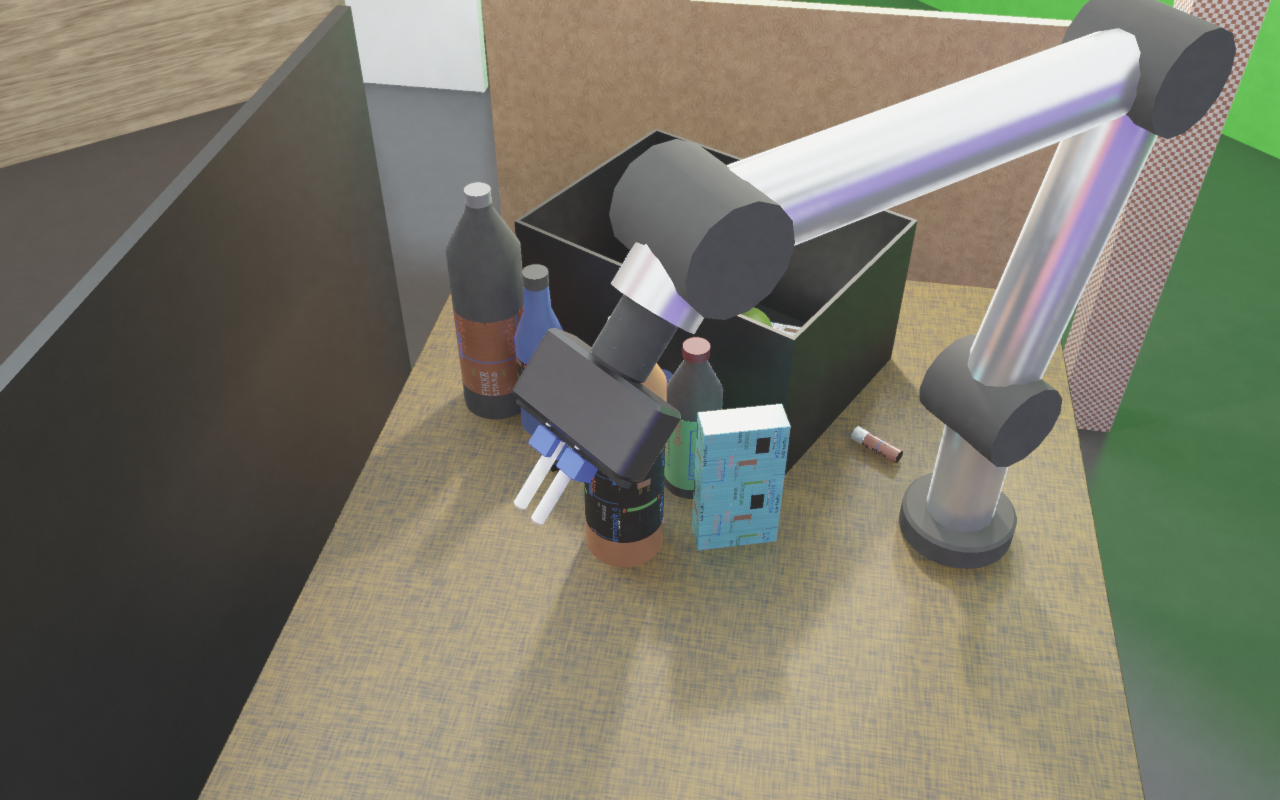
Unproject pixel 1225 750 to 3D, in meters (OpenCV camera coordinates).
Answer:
(1.044, 0.625, 2.027)

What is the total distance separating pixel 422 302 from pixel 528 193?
119.7 centimetres

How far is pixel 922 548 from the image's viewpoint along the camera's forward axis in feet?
4.189

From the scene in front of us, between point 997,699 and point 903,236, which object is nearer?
point 997,699

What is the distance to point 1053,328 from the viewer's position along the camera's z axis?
3.612ft

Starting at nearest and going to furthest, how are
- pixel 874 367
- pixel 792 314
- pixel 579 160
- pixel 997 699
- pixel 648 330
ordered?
pixel 648 330
pixel 997 699
pixel 874 367
pixel 792 314
pixel 579 160

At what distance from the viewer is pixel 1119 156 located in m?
1.001

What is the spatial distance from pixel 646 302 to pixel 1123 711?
68.2 cm

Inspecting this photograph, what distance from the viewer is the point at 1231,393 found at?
9.071 feet

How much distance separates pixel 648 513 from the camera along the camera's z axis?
1.229 meters

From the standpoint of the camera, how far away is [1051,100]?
91.6 centimetres

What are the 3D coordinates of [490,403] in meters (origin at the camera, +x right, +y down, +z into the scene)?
(-0.189, 0.004, 1.441)

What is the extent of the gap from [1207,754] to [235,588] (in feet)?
5.498

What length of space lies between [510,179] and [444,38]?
218.7 centimetres

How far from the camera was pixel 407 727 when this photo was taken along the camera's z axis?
3.665 feet

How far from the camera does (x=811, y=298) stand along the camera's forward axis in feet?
5.177
